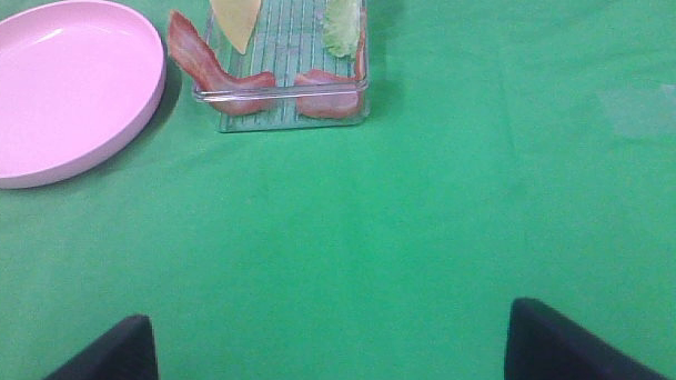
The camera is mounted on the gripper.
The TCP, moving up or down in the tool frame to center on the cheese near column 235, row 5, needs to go 5.8 centimeters up.
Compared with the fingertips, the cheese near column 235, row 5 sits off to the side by 6.6 centimeters to the left.
